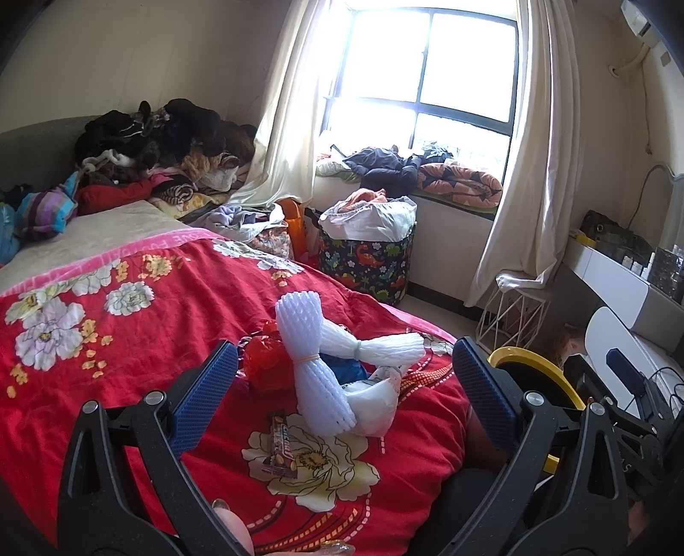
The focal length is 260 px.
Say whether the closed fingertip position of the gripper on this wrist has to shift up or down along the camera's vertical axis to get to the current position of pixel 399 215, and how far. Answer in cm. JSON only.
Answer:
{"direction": "up", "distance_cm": 32.2}

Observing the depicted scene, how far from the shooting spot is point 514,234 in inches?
46.05

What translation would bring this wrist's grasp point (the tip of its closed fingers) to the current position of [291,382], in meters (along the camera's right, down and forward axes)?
(-0.051, 0.078, 0.120)

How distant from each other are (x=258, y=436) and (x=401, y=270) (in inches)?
49.22

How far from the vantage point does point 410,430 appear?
263 millimetres

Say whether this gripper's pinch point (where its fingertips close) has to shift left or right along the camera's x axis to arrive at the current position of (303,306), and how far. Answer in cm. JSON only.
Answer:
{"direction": "left", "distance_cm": 3.8}

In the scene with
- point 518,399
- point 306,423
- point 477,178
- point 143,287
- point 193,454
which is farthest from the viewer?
point 477,178

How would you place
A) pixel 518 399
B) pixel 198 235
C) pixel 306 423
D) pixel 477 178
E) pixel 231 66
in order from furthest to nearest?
pixel 231 66 > pixel 477 178 > pixel 198 235 > pixel 306 423 > pixel 518 399

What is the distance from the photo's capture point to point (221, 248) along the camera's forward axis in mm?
627

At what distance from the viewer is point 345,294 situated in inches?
20.31

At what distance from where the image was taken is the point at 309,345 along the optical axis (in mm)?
246

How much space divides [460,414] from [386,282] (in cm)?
104.8

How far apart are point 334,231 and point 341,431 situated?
44.67 inches

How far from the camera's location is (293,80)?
1.443 m

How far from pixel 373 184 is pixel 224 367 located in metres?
1.595

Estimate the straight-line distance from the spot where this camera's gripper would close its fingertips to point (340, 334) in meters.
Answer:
0.166

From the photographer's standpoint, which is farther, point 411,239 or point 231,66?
point 231,66

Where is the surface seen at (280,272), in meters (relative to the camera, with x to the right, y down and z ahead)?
(-0.129, -0.001, 0.550)

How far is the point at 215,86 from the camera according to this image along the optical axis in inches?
73.22

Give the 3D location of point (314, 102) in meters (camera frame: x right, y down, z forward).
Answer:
(-0.190, -1.207, 1.587)

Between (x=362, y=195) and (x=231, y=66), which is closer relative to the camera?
(x=362, y=195)

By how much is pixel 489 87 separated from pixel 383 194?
1547mm

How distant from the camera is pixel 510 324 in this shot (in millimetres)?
1347

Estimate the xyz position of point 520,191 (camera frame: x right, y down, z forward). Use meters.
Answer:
(0.921, -0.415, 1.082)

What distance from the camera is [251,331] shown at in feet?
1.192

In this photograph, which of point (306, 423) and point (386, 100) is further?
point (386, 100)

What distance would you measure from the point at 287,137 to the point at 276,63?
657 mm
